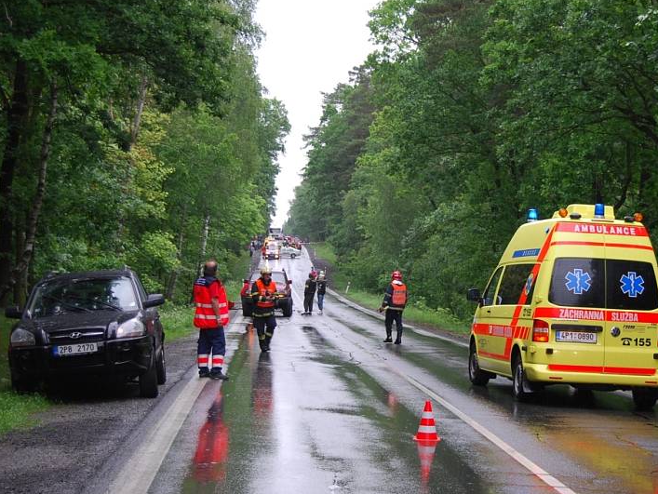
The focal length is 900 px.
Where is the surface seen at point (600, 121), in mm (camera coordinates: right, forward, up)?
(7042, 23471, 3255)

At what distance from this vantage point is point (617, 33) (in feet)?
69.1

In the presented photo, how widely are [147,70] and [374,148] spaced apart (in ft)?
169

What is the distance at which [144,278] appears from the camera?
36.7 meters

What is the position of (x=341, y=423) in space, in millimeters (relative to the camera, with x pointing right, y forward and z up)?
(134, 10006, -1965)

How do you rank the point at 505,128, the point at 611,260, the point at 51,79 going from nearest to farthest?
1. the point at 611,260
2. the point at 51,79
3. the point at 505,128

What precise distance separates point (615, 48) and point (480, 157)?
1321 cm

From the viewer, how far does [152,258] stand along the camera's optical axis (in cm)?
3771

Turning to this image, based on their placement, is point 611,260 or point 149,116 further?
point 149,116

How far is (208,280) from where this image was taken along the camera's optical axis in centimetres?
1410

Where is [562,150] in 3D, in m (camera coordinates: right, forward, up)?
(6.41, 24.85, 2.66)

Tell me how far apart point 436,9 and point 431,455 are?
96.3 ft

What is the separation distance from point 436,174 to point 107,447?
28.0 metres

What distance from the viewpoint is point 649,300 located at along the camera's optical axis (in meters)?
12.3

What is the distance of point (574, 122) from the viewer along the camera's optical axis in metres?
24.1

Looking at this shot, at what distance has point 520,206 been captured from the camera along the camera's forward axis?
106ft

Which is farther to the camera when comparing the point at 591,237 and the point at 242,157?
the point at 242,157

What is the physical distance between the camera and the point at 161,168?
36.5 meters

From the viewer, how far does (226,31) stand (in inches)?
1574

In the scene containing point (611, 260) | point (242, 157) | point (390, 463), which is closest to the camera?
point (390, 463)

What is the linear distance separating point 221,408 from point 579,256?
5.24m

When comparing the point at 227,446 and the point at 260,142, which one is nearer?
the point at 227,446

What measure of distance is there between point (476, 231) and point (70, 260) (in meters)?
16.0
